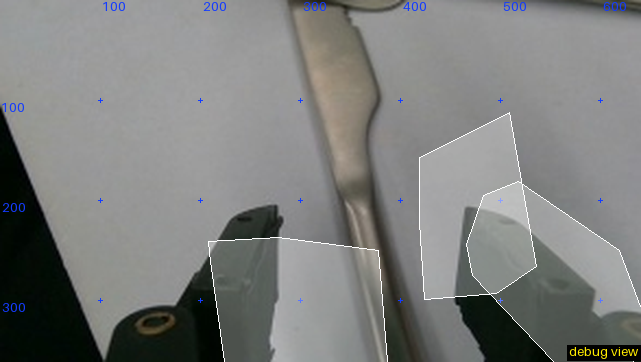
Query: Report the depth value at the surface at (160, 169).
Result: 14.4 cm, roughly.
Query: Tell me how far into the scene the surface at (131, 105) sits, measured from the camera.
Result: I'd estimate 15.0 cm.
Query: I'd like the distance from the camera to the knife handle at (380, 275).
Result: That's 13.1 cm.
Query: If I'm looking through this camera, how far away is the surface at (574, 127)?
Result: It's roughly 14.0 cm from the lens.
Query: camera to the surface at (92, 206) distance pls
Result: The surface at (92, 206) sits about 14.2 cm away.
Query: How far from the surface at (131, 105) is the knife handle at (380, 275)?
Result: Estimated: 9.3 cm.
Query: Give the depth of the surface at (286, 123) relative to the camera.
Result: That's 14.6 cm.
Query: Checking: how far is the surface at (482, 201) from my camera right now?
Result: Approximately 13.6 cm.
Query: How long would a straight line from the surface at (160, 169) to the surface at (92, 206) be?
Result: approx 2.3 cm
